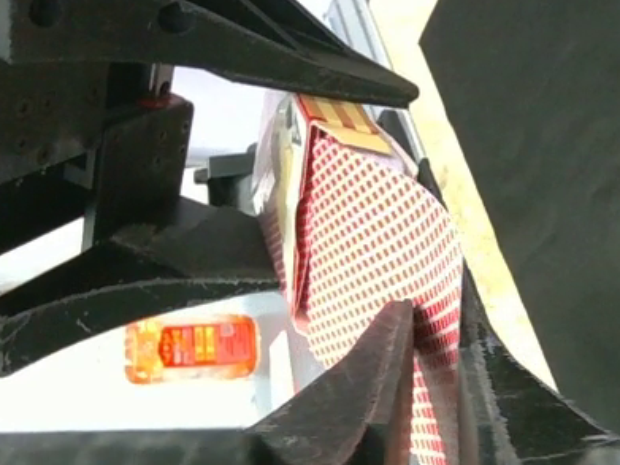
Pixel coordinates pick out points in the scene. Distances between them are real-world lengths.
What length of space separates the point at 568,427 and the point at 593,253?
28.5 cm

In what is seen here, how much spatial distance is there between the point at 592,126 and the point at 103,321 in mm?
253

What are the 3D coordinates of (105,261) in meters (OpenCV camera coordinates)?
(-0.062, 0.009, 0.230)

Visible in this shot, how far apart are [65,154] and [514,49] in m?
0.290

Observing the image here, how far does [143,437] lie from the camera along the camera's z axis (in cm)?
3.7

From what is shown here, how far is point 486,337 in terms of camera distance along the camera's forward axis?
11.4 centimetres

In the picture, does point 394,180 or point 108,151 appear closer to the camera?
point 394,180

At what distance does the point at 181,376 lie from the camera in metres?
0.862

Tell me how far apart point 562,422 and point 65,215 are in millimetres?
189

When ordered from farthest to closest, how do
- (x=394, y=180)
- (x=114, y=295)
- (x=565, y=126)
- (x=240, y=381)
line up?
(x=240, y=381) > (x=565, y=126) > (x=114, y=295) > (x=394, y=180)

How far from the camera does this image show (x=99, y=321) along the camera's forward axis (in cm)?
22.3

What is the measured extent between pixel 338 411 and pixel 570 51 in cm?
33.0

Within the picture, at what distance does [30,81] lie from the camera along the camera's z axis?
190mm

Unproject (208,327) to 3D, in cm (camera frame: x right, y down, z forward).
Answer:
(-11.9, 11.6, 87.7)

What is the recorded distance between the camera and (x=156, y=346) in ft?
2.801

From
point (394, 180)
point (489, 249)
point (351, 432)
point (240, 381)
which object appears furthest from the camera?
point (240, 381)

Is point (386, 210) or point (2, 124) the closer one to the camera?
point (386, 210)

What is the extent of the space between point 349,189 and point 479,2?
323mm

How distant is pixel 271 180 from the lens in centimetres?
23.6

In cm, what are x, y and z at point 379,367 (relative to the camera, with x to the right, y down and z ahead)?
(1.0, 2.0, 10.1)

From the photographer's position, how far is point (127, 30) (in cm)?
18.1

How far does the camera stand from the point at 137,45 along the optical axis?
7.24 inches

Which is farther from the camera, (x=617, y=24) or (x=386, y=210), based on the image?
(x=617, y=24)
